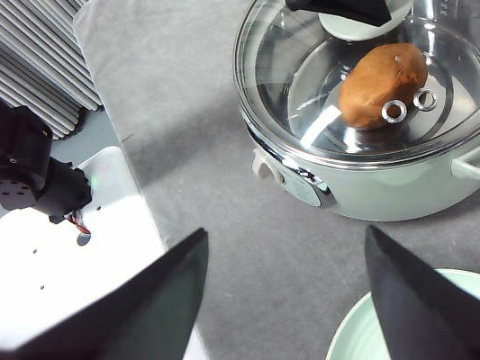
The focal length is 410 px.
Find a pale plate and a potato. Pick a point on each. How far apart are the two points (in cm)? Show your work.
Pale plate: at (358, 339), depth ~ 34.6 cm
Potato: at (392, 71), depth ~ 34.8 cm
Gap in the image plane ~ 22.9 cm
Depth gap = 34.8 - 34.6 = 0.2 cm
Total distance = sqrt(gap in the image plane**2 + depth gap**2) = sqrt(22.9**2 + 0.2**2) = 22.9 cm
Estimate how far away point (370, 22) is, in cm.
28.9
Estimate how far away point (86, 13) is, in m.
0.70
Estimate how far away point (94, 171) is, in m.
0.54
